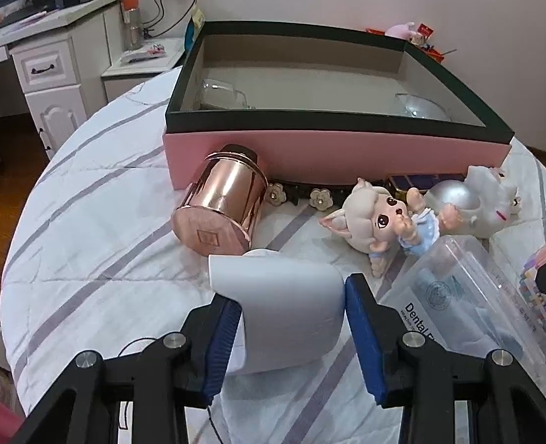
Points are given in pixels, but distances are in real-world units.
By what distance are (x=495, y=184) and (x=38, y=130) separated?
4.538ft

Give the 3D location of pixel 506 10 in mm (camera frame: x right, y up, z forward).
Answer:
(1224, 1100, 956)

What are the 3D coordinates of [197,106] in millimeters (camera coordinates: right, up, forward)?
(-57, 85, 213)

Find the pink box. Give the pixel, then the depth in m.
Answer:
[338,154], 0.198 m

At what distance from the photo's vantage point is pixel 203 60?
32.5 centimetres

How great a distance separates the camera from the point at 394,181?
21.1 centimetres

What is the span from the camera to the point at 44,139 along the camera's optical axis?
3.180 feet

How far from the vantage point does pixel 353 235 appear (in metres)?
0.171

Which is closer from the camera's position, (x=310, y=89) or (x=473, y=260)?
(x=473, y=260)

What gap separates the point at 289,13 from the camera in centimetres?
113.0

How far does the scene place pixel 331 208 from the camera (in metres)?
0.203

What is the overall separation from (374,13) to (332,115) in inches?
53.31

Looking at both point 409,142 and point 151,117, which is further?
point 151,117

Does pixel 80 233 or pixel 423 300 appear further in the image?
pixel 80 233

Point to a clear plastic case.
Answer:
(461, 304)

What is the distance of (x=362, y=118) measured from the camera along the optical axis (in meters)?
0.180

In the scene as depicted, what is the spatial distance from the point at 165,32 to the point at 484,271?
1.492 m

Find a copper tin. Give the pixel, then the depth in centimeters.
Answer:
[223, 203], 15.1 centimeters

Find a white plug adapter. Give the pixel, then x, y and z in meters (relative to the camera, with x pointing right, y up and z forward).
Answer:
[277, 273], at (0.002, -0.018, 0.109)

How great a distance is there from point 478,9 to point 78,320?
5.941 feet

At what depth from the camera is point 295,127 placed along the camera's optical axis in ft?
0.592

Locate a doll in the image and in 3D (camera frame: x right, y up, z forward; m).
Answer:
(376,219), at (0.058, 0.001, 0.164)

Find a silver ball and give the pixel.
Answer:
[452, 196]
